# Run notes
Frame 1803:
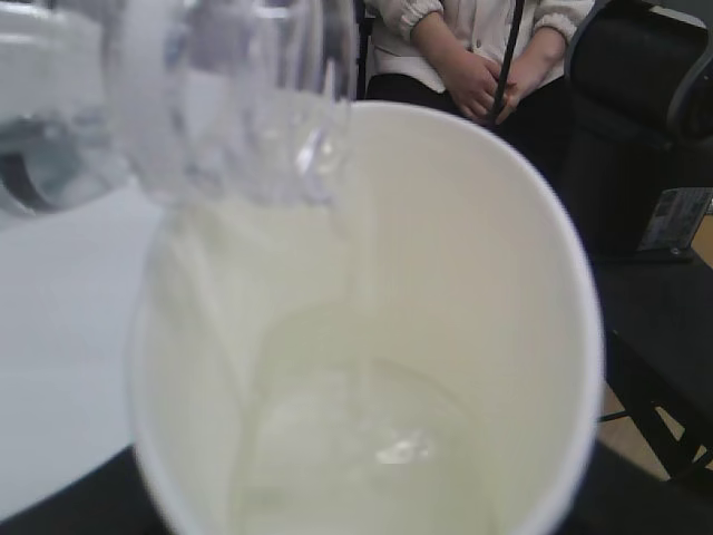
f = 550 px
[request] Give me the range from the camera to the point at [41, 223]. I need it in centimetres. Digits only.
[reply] 45.2
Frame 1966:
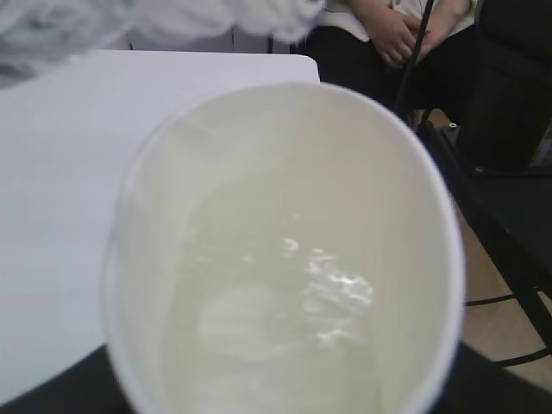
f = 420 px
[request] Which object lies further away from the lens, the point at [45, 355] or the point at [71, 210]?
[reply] point at [71, 210]
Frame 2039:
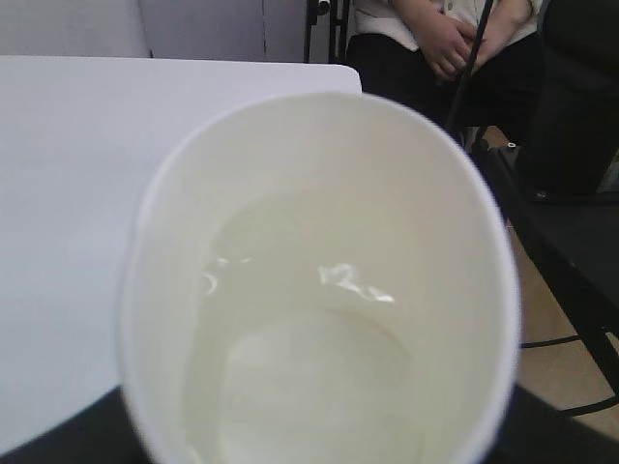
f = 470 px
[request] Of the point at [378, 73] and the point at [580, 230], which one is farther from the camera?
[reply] point at [378, 73]
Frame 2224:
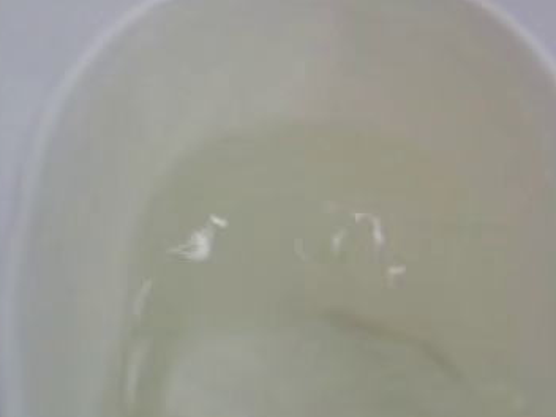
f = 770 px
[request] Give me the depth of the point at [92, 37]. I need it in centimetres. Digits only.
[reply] 52.2
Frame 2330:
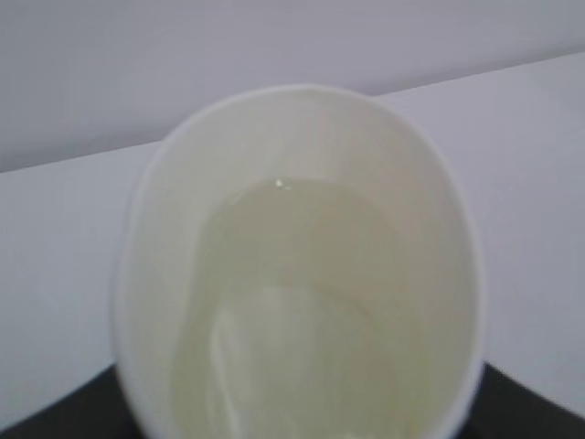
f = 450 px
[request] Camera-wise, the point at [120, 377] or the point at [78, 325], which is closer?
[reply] point at [120, 377]
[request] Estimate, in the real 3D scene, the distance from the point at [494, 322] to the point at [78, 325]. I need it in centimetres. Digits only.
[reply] 27.3
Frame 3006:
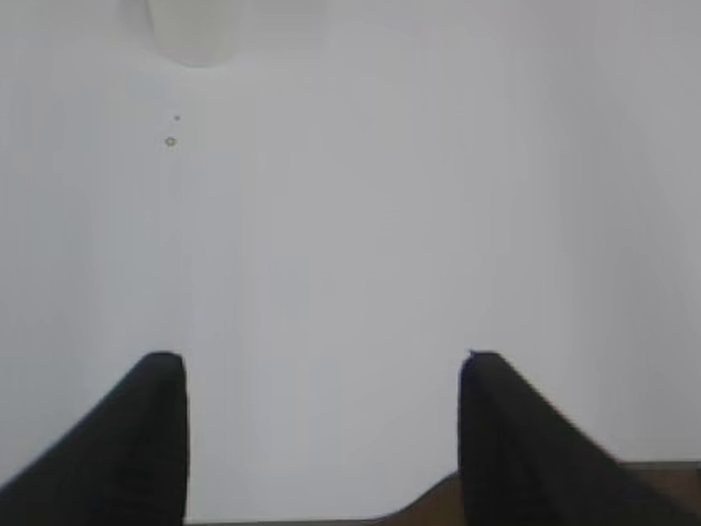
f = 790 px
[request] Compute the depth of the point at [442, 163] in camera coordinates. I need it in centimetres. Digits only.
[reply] 48.9
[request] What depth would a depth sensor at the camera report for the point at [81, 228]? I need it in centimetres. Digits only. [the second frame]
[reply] 36.1
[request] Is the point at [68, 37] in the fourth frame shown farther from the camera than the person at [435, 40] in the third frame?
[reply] nope
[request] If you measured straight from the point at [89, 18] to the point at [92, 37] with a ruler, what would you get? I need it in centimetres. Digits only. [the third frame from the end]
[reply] 2.8
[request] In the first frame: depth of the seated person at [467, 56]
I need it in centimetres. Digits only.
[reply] 100.5
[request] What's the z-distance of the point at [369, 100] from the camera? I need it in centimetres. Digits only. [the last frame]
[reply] 50.0
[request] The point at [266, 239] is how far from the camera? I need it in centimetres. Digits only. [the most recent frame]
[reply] 44.5
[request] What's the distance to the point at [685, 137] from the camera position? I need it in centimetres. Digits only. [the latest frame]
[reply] 53.3
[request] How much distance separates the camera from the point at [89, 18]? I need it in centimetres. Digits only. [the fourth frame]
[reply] 54.2
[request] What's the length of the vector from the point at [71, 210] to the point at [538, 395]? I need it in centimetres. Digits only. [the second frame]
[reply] 38.3
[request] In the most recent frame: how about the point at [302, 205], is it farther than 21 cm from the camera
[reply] yep
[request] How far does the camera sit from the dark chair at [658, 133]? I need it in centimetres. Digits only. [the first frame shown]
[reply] 29.2
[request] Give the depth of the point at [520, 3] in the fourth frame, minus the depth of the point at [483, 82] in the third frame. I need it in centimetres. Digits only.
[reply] -53.5
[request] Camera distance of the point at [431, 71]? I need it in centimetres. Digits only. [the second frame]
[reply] 108.2
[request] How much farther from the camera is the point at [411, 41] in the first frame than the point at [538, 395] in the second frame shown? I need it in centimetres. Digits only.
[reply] 100.8
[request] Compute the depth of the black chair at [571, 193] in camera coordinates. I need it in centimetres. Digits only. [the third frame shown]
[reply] 34.5
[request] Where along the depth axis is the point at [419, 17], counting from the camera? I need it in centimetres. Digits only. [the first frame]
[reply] 104.1
